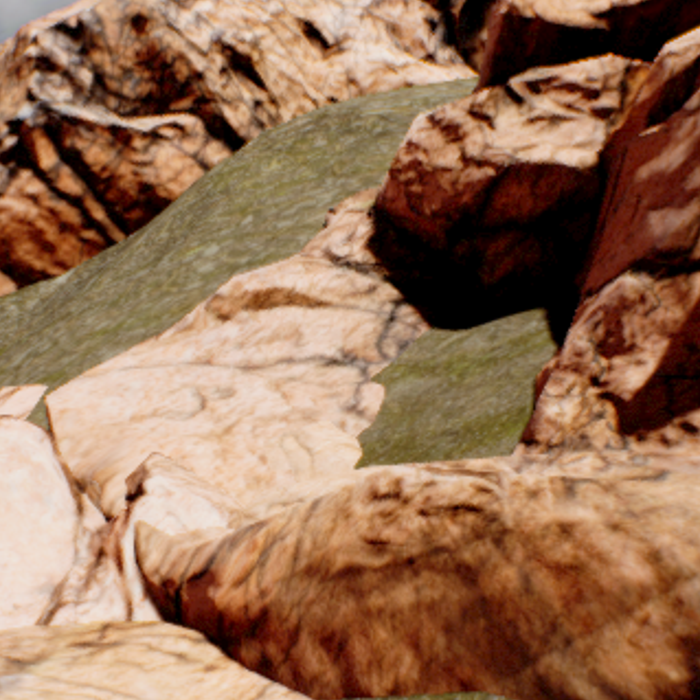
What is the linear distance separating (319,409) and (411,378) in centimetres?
196

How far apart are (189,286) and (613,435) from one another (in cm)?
1789

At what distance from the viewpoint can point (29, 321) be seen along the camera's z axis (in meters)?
34.1

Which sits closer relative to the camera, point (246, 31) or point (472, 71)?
point (246, 31)

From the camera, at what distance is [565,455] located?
8.54m

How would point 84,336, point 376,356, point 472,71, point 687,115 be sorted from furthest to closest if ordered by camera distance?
1. point 472,71
2. point 84,336
3. point 376,356
4. point 687,115

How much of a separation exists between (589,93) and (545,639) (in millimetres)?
12975

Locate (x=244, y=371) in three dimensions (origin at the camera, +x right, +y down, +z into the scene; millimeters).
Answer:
(-2401, 512, 15546)

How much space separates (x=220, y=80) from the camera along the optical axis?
42807 mm

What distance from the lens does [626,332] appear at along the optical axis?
375 inches

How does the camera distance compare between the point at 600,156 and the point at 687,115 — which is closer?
the point at 687,115

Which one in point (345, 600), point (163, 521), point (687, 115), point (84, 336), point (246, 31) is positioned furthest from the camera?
point (246, 31)

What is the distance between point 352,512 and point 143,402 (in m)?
7.79

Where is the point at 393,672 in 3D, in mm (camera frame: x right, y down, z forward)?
(406, 3124, 6689)

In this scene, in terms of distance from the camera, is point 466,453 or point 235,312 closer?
point 466,453

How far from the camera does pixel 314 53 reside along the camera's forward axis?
51591 mm

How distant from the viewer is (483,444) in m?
10.4

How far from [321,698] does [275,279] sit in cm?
1205

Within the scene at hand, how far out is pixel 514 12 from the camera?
57.8 ft

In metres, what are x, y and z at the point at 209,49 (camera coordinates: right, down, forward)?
(-8.66, -18.11, 42.94)

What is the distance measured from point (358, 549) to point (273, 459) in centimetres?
502

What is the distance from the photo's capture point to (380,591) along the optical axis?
22.8 feet

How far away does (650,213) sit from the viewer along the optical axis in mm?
10424
